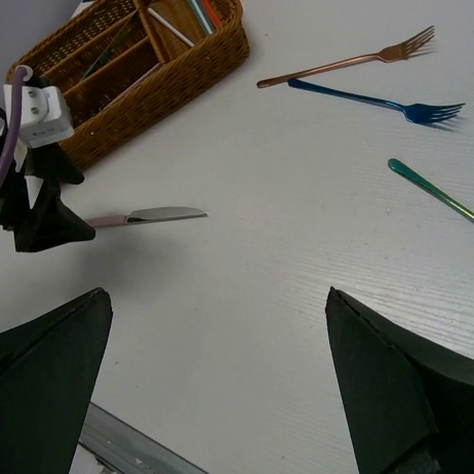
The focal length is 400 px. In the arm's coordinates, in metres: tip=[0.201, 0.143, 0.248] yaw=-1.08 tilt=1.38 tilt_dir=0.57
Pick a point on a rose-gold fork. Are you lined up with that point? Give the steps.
Rose-gold fork: at (404, 50)
Spot straight below the gripper: (339, 389)
Offset right in the image ≈ 0.118 m
Offset up in the image ≈ 0.362 m
Image right, in the arm's axes = (cos(yaw), sin(yaw)) = (cos(-1.08), sin(-1.08)) = (0.471, -0.882)
Image up, in the arm's axes = (-sin(yaw), cos(yaw)) = (0.882, 0.471)
Move = offset right * image right + offset up * image up = 0.118 * (0.471, -0.882) + 0.362 * (0.882, 0.471) = (0.375, 0.066) m
New position = tip + move = (0.201, 0.143) + (0.375, 0.066) = (0.576, 0.209) m
Distance to move = sqrt(0.375^2 + 0.066^2) = 0.381 m
Lined up (within 0.02 m)? 0.381 >= 0.02, so no
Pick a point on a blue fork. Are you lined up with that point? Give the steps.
Blue fork: at (418, 113)
Spot straight below the gripper: (339, 389)
Offset right in the image ≈ 0.113 m
Offset up in the image ≈ 0.269 m
Image right, in the arm's axes = (cos(yaw), sin(yaw)) = (cos(-1.08), sin(-1.08)) = (0.471, -0.882)
Image up, in the arm's axes = (-sin(yaw), cos(yaw)) = (0.882, 0.471)
Move = offset right * image right + offset up * image up = 0.113 * (0.471, -0.882) + 0.269 * (0.882, 0.471) = (0.290, 0.027) m
New position = tip + move = (0.201, 0.143) + (0.290, 0.027) = (0.491, 0.170) m
Distance to move = sqrt(0.290^2 + 0.027^2) = 0.291 m
Lined up (within 0.02 m)? 0.291 >= 0.02, so no
